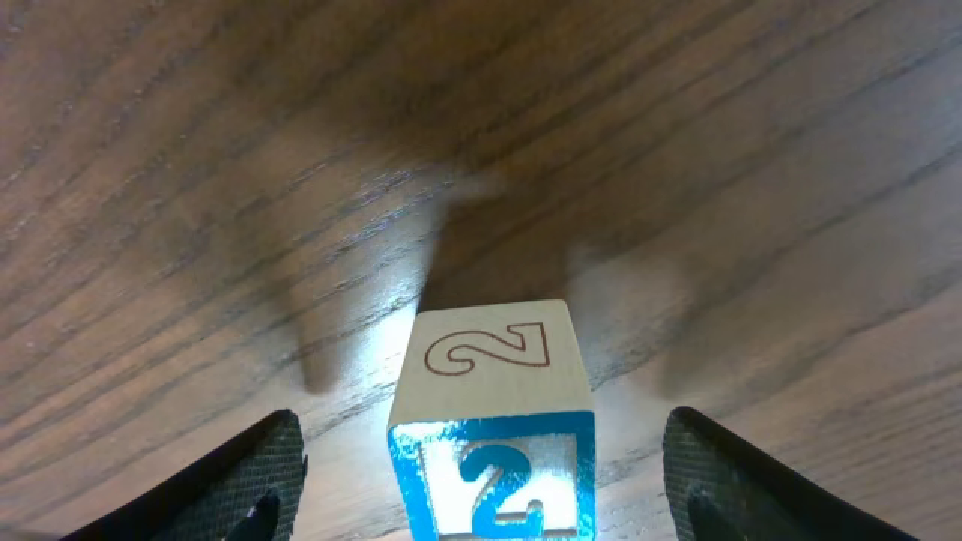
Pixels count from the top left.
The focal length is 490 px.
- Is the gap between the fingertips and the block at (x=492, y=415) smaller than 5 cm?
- Yes.
